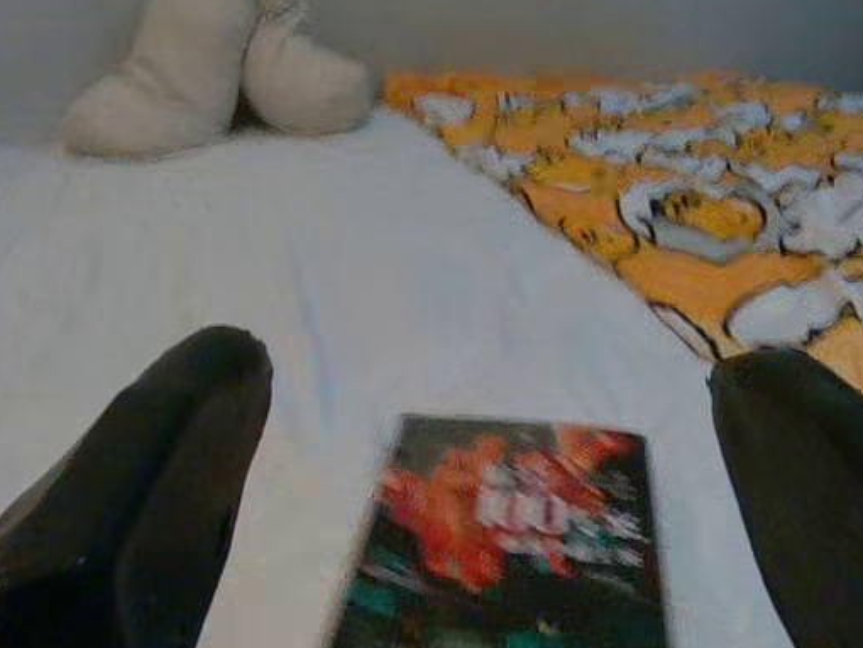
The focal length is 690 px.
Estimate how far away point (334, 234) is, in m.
0.702
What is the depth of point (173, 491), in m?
0.069
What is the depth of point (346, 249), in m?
0.667
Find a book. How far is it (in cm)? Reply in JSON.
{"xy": [505, 564], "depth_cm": 31.2}
